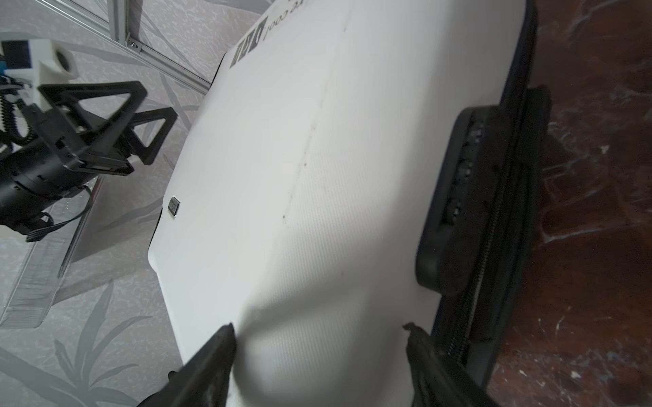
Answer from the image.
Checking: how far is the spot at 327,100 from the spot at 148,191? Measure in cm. 75.9
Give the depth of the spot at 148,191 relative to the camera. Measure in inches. 26.5
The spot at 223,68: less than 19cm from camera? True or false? false
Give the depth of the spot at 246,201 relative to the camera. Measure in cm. 12.4
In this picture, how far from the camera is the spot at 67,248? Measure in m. 0.568
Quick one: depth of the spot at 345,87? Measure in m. 0.095
